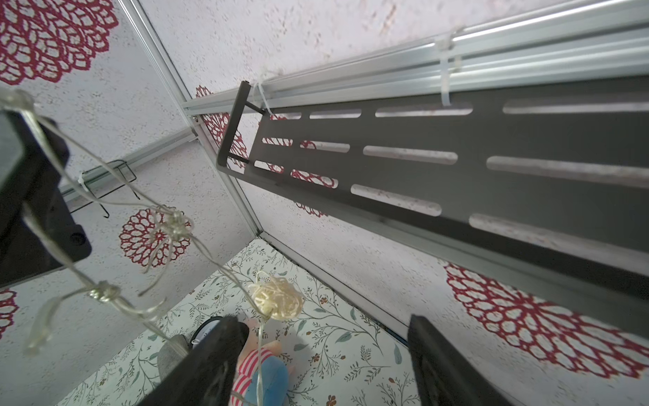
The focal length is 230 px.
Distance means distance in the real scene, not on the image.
**Question:** What is the distance between the spot at pixel (159,349) and the spot at pixel (440,342), measured point to point?
**Answer:** 28.5 inches.

**Question:** Along the viewing direction, how far away is the spot at pixel (336,120)?
**Answer:** 9.1 inches.

**Question:** For the spot at pixel (87,179) and the spot at pixel (113,331), which is farther from the camera?
**Answer:** The spot at pixel (113,331).

